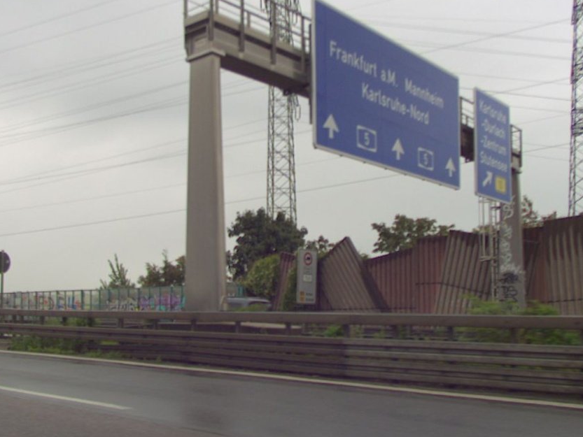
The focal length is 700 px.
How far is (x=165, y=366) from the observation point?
14933mm

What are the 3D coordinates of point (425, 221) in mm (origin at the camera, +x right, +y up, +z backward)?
(8043, -227, -43434)

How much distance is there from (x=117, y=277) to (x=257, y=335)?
46896mm

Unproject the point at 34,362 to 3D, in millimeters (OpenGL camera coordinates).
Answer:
(-5942, -3213, -15497)

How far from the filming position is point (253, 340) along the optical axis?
13.5 m

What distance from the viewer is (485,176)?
2849cm

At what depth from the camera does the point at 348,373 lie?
1205 cm

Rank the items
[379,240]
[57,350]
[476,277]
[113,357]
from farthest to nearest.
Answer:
[379,240] > [476,277] > [57,350] > [113,357]

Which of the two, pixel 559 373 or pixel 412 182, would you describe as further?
pixel 412 182

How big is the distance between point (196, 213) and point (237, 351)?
4084 millimetres

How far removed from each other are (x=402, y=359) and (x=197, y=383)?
3448 mm

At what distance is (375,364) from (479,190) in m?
17.4

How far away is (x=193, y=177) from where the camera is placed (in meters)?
16.9

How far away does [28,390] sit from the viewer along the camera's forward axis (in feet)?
36.1

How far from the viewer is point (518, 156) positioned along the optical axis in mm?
32421

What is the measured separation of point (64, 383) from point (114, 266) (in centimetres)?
4900

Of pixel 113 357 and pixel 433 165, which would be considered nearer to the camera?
pixel 113 357

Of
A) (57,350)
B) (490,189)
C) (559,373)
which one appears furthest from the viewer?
(490,189)

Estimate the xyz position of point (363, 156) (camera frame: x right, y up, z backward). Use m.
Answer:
(2.12, 1.79, -21.36)

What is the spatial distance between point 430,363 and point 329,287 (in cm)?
2720

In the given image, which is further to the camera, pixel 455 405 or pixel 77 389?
pixel 77 389

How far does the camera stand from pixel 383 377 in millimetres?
11636

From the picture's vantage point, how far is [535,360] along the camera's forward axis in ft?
33.4
